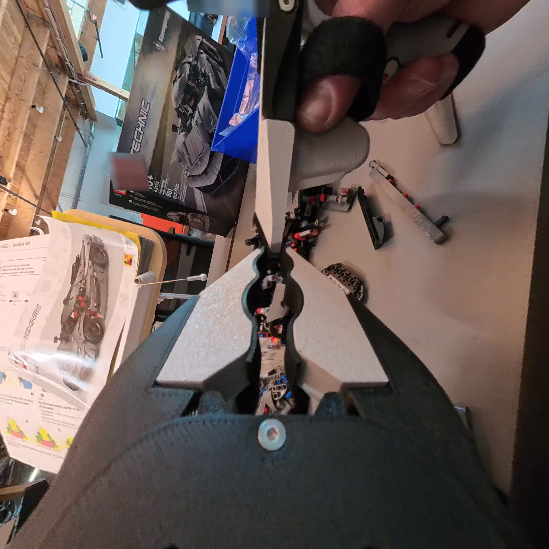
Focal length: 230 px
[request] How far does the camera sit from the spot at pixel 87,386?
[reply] Depth: 33.7 centimetres.
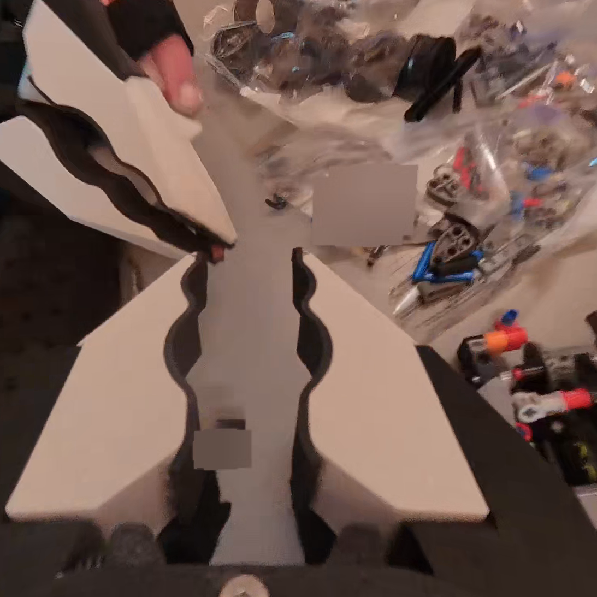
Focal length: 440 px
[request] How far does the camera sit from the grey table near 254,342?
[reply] Depth: 24.7 centimetres.
